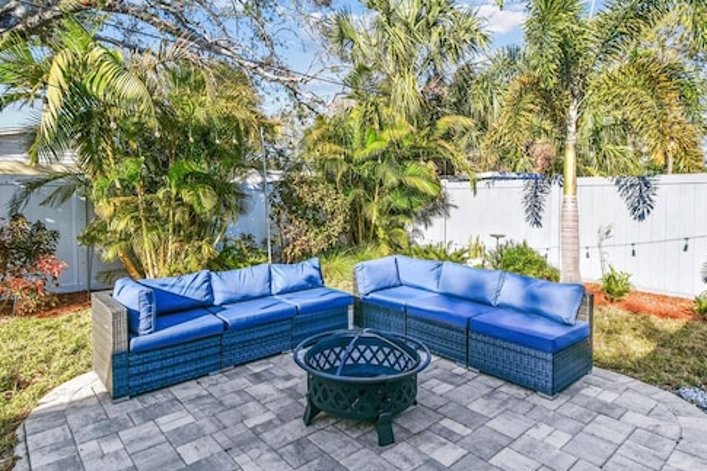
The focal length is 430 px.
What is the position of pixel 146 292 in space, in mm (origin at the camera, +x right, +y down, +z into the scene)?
(-1830, 496, 3767)

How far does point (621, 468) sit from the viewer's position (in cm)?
277

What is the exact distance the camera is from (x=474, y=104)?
977 cm

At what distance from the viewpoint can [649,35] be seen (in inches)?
239

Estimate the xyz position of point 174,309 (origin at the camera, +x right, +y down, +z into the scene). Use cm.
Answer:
(-181, 74, 431)

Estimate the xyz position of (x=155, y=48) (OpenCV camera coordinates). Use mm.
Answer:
(-3021, -2850, 6332)

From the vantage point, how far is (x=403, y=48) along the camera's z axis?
882cm

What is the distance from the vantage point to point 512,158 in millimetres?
10497

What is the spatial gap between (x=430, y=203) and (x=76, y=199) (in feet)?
23.1

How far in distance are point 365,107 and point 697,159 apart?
218 inches

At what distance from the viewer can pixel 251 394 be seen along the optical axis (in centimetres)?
374

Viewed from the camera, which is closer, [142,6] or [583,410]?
[583,410]

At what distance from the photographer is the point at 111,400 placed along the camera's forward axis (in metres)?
3.63

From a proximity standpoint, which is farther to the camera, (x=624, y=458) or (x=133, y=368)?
(x=133, y=368)

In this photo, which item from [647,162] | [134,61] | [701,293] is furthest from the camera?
[647,162]

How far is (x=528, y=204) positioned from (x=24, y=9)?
9.86m

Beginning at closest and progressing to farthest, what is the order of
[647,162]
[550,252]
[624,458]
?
1. [624,458]
2. [550,252]
3. [647,162]

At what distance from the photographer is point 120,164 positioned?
5.54 m

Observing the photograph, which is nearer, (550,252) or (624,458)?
(624,458)

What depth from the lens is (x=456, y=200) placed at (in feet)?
31.4

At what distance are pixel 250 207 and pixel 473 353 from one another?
18.8ft

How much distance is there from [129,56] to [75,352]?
159 inches

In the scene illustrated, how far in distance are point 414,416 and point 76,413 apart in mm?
2690
